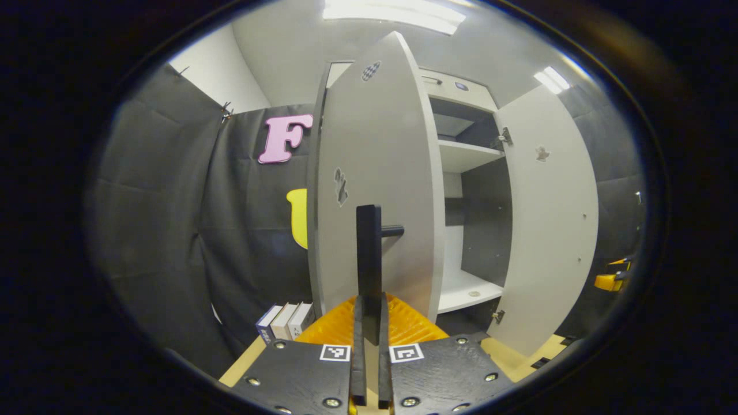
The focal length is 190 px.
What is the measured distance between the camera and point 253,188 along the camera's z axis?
80.1 centimetres

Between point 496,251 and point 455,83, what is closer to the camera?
point 455,83

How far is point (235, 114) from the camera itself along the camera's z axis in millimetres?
771

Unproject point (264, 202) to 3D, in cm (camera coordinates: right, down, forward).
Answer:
(-51.1, -4.9, 81.8)

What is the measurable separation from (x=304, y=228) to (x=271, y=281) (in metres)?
0.387

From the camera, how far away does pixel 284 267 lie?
0.827m

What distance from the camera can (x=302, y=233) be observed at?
0.830m

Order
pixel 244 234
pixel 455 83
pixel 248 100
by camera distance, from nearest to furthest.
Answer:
pixel 455 83, pixel 244 234, pixel 248 100

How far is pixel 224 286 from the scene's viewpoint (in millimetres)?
725

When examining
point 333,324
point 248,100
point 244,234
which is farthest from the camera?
point 248,100

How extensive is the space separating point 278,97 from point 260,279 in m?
2.380

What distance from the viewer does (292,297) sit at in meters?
0.825

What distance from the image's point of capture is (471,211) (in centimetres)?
56.6

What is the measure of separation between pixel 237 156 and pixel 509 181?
116.5 centimetres

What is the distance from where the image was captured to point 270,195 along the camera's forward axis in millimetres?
825

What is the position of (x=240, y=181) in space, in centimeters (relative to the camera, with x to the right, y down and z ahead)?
(-65.6, -17.3, 78.1)

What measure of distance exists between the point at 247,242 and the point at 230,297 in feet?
1.388

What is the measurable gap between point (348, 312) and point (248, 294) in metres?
1.027

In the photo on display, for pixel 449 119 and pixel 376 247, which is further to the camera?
pixel 449 119

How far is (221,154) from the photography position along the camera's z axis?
0.740m

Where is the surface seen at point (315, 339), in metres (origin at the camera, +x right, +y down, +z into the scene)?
(-0.029, 0.081, 0.076)

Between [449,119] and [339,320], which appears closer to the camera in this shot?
[339,320]

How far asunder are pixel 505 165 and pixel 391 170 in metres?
0.418
